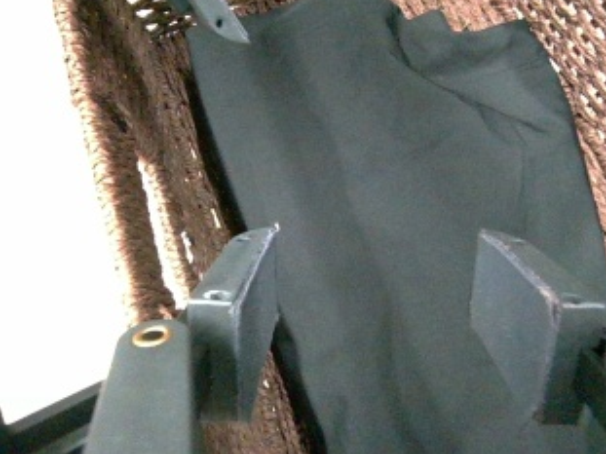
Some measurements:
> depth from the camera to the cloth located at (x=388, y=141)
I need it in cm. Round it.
22 cm.
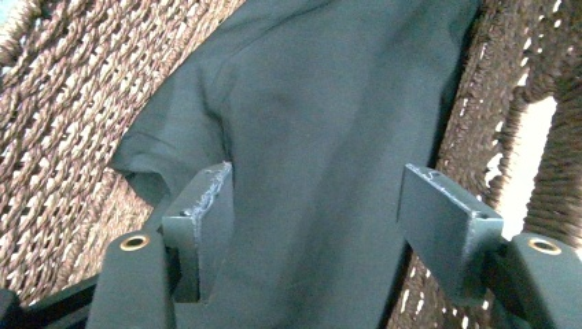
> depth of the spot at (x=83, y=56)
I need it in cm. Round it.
18 cm.
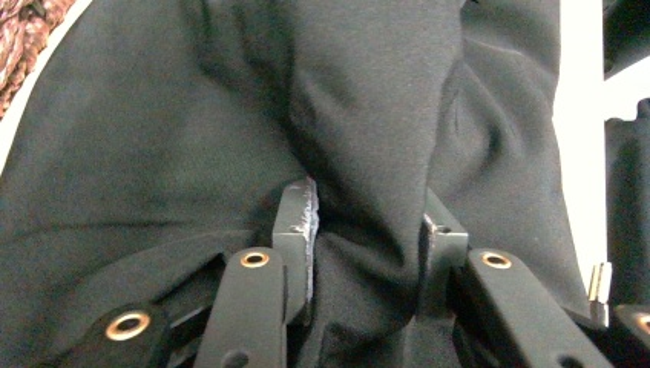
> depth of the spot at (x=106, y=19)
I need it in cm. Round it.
10 cm.
